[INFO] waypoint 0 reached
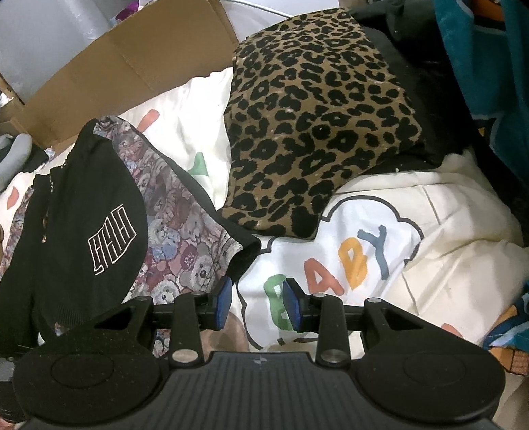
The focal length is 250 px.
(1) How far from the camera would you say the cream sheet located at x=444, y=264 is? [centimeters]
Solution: 17.2
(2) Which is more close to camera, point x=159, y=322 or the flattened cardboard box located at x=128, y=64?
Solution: point x=159, y=322
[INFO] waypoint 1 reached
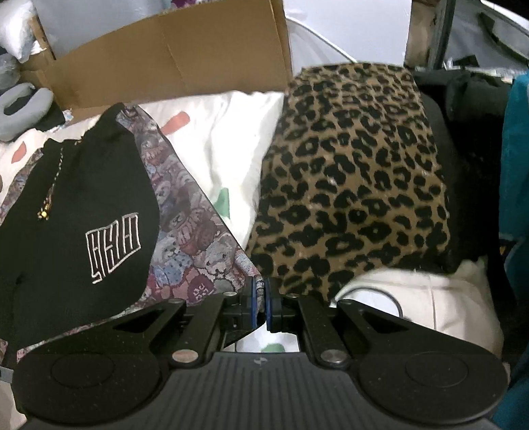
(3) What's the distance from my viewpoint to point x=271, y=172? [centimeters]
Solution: 26.2
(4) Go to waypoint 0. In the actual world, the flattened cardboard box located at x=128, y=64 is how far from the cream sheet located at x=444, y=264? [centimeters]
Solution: 65.1
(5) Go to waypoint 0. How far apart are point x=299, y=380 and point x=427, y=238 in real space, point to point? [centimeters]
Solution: 19.2
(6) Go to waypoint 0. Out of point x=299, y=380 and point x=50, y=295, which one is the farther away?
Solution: point x=50, y=295
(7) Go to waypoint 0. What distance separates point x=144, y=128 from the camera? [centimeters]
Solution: 43.4
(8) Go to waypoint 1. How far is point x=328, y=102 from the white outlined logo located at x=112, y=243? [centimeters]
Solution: 32.3
